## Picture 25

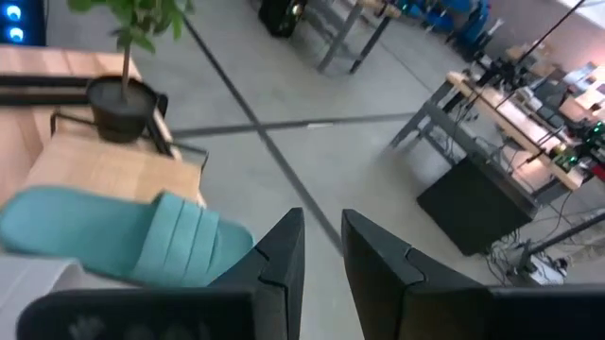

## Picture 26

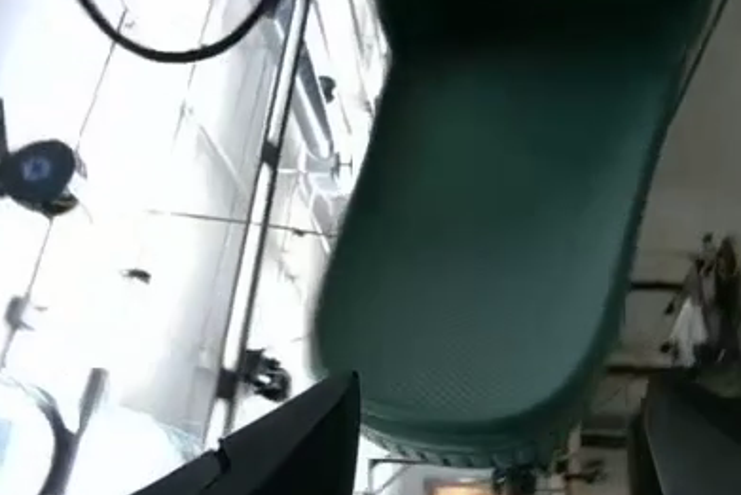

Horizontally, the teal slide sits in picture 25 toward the left.
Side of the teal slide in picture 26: right.
